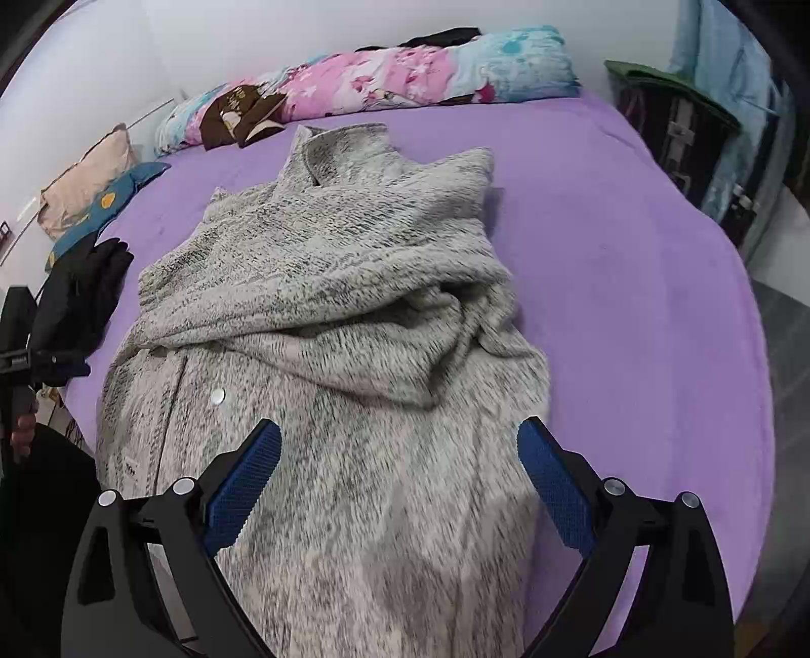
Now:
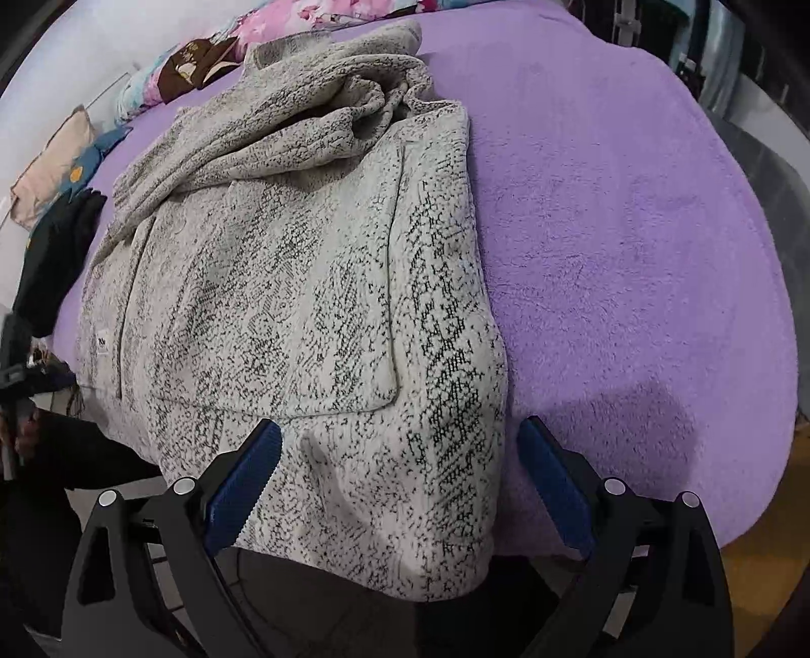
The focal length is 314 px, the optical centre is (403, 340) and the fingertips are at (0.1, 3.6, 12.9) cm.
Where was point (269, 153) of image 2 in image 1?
[326, 368]
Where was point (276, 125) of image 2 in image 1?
[332, 322]
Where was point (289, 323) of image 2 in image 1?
[352, 571]
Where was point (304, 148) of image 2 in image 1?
[368, 381]
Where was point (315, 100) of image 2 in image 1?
[382, 306]
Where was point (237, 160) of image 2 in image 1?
[286, 357]
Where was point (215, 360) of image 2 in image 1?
[281, 584]
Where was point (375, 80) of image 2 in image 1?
[454, 292]
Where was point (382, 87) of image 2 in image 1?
[460, 300]
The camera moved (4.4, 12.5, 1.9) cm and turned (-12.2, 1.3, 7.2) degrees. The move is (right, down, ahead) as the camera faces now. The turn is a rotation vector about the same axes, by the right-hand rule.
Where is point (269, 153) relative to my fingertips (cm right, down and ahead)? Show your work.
Same point in image 1: (326, 368)
Lens distortion: too large to triangulate
Depth ≈ 19.6 cm
Right of the camera ≈ -10.4 cm
Down from the camera ≈ -14.6 cm
From the fingertips = (right, down, depth) - fingertips = (-10.4, -14.6, 19.6) - (0.1, 3.6, 12.9) = (-10.5, -18.2, 6.7) cm
Would closing now pinch that exact spot? no
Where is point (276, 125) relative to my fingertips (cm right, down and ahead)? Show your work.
Same point in image 1: (332, 322)
Lens distortion: too large to triangulate
Depth ≈ 20.3 cm
Right of the camera ≈ -10.8 cm
Down from the camera ≈ -18.2 cm
From the fingertips = (right, down, depth) - fingertips = (-10.8, -18.2, 20.3) - (0.1, 3.6, 12.9) = (-10.9, -21.8, 7.4) cm
Would closing now pinch that exact spot? no
